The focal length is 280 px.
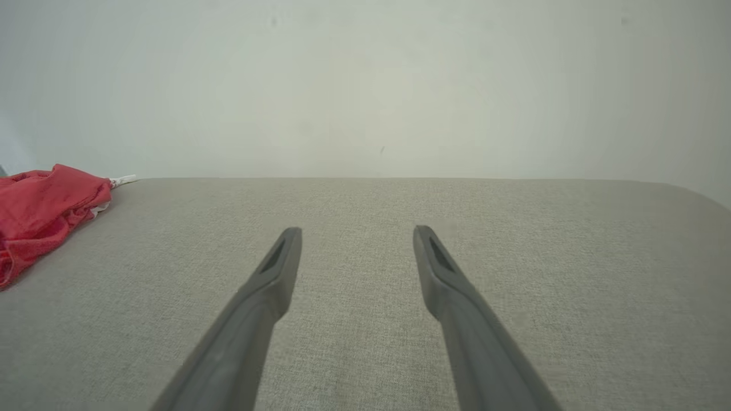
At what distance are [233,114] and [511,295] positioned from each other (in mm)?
638

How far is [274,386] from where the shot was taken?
0.176m

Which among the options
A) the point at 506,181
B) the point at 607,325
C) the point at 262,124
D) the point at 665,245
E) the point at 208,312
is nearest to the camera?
the point at 607,325

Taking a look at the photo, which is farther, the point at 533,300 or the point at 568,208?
the point at 568,208

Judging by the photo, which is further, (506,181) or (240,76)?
(240,76)

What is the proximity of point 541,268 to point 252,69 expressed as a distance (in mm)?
604

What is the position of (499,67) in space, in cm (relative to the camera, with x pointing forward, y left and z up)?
(46.8, -22.6, 27.2)

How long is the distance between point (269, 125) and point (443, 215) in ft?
1.509

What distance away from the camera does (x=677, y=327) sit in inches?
7.12

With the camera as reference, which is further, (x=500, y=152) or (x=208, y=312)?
(x=500, y=152)

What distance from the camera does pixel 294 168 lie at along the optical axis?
642mm

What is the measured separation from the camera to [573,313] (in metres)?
0.198

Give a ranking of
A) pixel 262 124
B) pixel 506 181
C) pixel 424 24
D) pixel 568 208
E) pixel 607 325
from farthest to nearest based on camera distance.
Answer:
1. pixel 262 124
2. pixel 424 24
3. pixel 506 181
4. pixel 568 208
5. pixel 607 325

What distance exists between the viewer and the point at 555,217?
0.302 meters

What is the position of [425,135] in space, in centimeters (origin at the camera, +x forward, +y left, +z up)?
(54.9, -11.6, 18.1)

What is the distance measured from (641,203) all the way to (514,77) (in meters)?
0.283

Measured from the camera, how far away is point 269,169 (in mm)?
656

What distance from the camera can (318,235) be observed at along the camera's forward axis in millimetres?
301

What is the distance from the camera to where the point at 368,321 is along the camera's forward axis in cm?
20.6

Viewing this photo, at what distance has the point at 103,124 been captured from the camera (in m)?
0.694

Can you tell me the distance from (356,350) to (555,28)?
0.555 m

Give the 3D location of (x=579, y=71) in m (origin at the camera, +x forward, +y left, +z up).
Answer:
(0.447, -0.351, 0.257)

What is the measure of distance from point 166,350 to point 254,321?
0.624 feet
